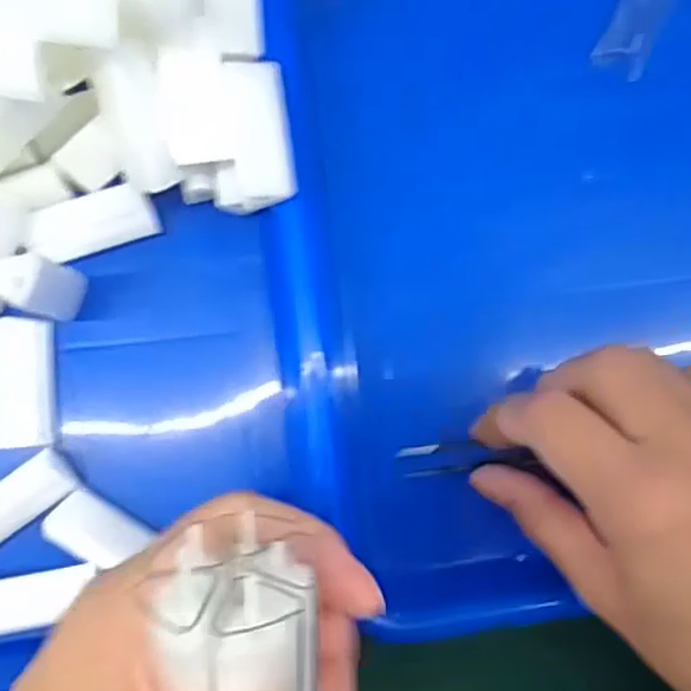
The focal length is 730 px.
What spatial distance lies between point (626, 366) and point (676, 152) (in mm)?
120

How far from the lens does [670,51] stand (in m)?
0.30

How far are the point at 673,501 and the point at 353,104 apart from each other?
0.19 metres

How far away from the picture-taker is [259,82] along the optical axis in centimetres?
25.5

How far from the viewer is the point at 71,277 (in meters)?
0.28

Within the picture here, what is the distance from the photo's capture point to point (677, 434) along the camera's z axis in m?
0.22

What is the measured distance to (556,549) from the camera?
0.805 feet

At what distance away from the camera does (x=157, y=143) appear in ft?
0.84

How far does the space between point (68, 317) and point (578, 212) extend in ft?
0.68

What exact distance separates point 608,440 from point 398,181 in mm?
142

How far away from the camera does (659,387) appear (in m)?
0.23

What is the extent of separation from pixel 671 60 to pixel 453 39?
90 millimetres

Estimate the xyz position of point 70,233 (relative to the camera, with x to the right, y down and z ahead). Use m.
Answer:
(-0.096, -0.038, 0.276)

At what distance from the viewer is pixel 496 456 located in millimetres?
268

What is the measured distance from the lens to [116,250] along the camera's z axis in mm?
283

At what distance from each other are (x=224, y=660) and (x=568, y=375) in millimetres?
141

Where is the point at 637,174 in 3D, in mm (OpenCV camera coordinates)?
(125, -71, 305)

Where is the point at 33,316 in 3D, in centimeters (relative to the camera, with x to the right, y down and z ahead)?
(-11.0, -0.9, 27.6)
